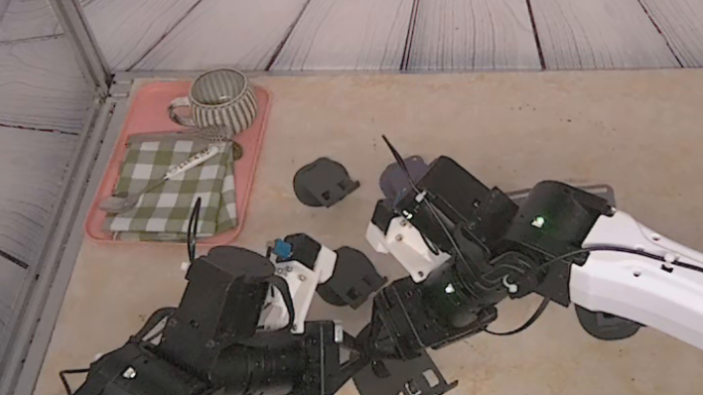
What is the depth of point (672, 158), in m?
1.126
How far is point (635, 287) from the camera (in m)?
0.511
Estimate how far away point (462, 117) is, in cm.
118.6
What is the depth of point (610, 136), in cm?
115.7
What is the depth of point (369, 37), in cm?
121.9
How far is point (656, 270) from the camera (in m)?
0.508
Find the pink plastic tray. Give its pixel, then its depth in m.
(147, 110), 1.204 m
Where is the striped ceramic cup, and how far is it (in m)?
(214, 103), 1.093 m
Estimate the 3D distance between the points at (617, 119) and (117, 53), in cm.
82.0
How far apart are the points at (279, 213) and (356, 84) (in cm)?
26.8
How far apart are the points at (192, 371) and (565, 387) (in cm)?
49.2
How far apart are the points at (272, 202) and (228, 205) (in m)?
0.061
